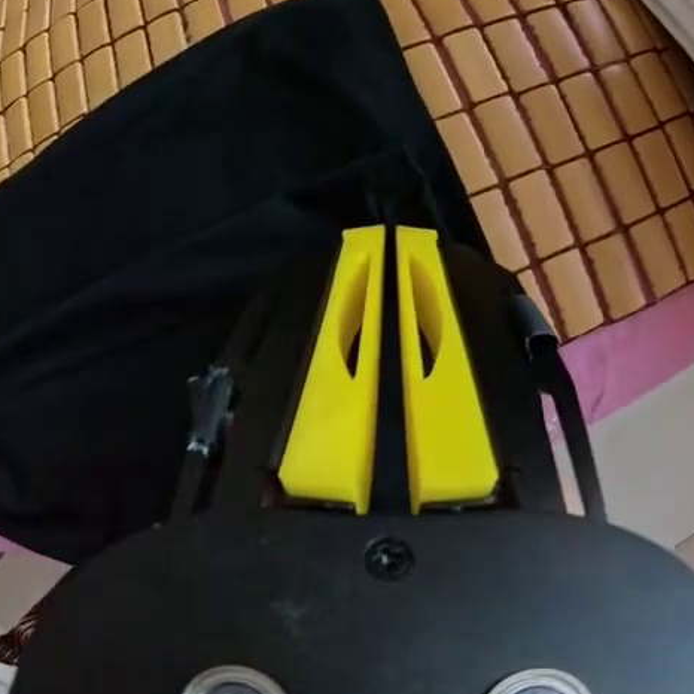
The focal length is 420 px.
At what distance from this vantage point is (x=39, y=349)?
261 millimetres

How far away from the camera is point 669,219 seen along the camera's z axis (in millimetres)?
199

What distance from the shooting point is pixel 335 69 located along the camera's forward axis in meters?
0.205

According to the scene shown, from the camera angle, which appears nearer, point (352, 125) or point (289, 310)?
point (289, 310)

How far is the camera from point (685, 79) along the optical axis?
0.176 metres

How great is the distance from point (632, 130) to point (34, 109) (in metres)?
0.438

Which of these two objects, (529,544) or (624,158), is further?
(624,158)

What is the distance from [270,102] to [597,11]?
0.740 feet

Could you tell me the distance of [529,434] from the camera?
0.069m

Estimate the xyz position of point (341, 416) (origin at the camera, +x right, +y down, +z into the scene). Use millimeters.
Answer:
(-1, 12, 76)

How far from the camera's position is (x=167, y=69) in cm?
21.8

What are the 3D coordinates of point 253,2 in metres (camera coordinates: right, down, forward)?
(-0.070, -0.221, 0.212)

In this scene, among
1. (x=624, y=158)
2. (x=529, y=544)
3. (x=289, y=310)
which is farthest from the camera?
(x=624, y=158)

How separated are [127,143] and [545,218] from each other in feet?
0.877

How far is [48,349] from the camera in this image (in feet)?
0.855

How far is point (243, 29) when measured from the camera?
207mm

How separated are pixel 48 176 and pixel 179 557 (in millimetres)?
307

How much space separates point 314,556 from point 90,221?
0.273 metres

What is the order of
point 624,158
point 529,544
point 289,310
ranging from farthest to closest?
point 624,158
point 289,310
point 529,544

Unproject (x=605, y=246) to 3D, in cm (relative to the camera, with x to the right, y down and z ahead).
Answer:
(15.0, -5.2, 21.0)

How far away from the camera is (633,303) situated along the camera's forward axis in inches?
8.47

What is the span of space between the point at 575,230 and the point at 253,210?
0.186 metres
